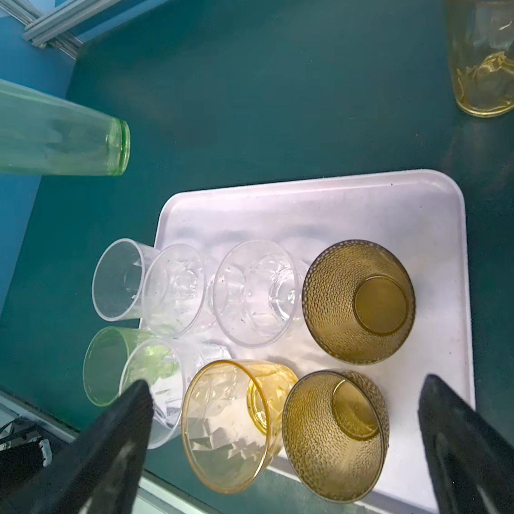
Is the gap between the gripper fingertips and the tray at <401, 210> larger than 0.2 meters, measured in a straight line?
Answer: yes
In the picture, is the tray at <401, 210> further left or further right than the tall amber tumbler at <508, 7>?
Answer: left
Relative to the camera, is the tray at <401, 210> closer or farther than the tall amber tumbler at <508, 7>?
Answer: farther
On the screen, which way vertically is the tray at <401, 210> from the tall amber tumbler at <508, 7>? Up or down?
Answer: down
